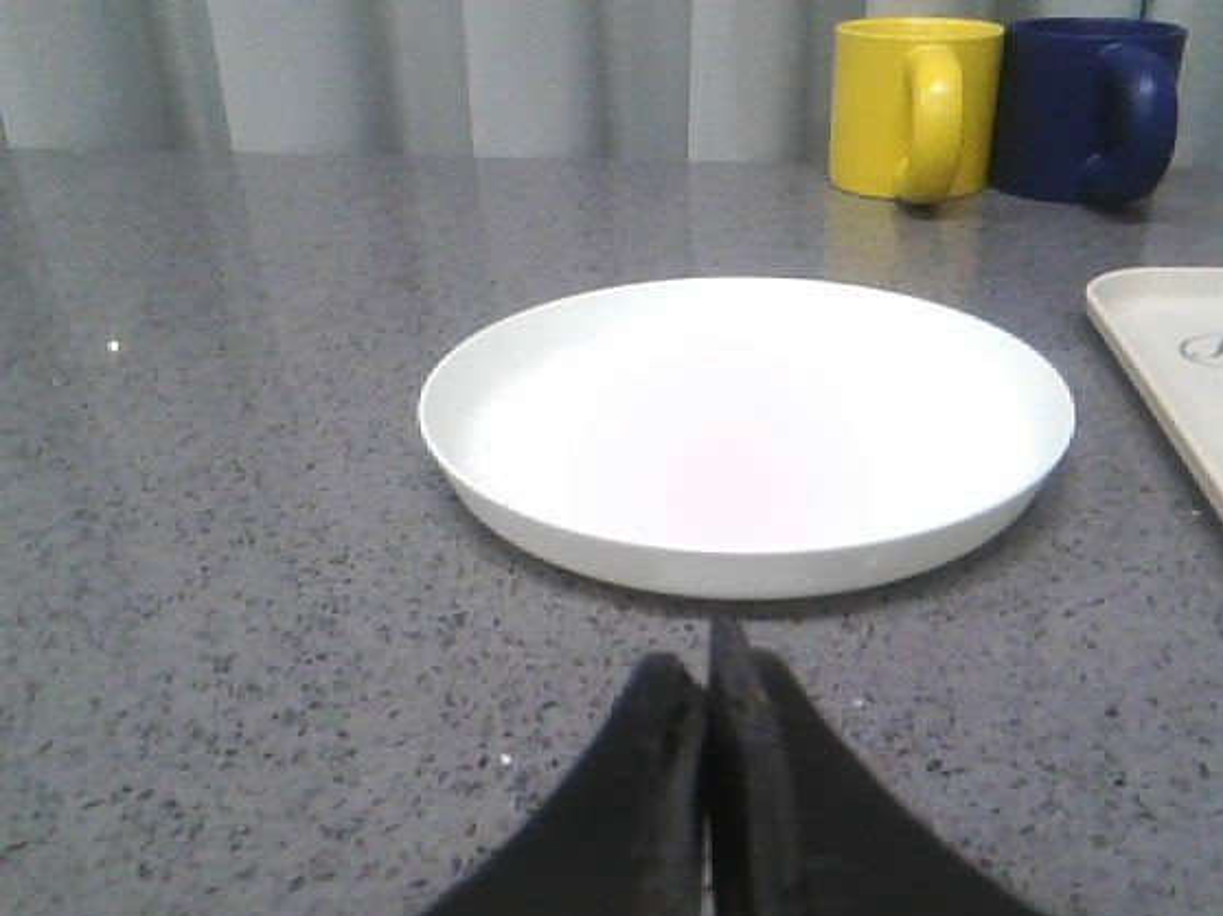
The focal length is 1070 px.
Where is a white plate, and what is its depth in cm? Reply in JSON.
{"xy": [698, 437], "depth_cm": 32.6}
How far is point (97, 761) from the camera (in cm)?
20.5
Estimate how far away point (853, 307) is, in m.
0.385
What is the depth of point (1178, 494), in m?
0.294
